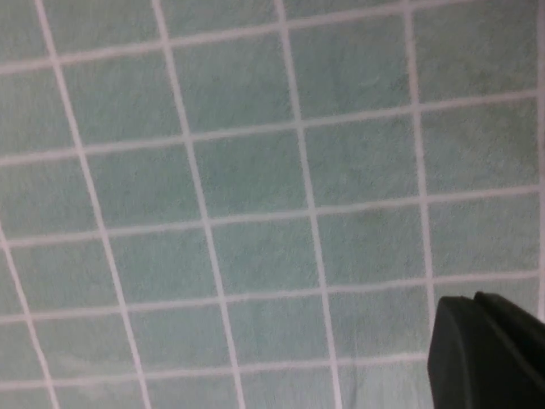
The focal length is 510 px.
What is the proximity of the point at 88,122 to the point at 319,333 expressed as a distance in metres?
0.143

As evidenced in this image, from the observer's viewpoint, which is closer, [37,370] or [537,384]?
[537,384]

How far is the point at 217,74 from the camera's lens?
0.712ft

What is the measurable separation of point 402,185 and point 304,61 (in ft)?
0.220

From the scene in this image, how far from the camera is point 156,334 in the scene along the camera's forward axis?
9.89 inches

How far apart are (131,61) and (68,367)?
15.5 centimetres

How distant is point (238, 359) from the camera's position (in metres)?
0.250

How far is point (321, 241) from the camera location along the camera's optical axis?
0.762 ft

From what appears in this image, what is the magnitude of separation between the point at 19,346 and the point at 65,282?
4.5cm

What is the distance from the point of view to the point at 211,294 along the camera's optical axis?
0.243 meters

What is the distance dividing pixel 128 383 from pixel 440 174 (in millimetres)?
182

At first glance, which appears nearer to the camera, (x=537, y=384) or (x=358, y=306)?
(x=537, y=384)

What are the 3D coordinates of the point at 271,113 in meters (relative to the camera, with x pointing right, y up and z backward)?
(0.000, 0.039, -0.219)

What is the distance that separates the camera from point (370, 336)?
24.3 cm

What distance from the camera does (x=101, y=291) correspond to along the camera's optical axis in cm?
24.7

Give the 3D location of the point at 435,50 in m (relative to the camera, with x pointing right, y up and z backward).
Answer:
(0.065, 0.062, -0.207)

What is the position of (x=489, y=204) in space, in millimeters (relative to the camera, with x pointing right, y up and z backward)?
(93, 0, -222)

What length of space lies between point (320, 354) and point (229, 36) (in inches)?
5.95

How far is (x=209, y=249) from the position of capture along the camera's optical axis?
0.237 metres

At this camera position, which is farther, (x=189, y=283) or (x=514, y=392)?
(x=189, y=283)

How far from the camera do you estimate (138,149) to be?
22.8cm
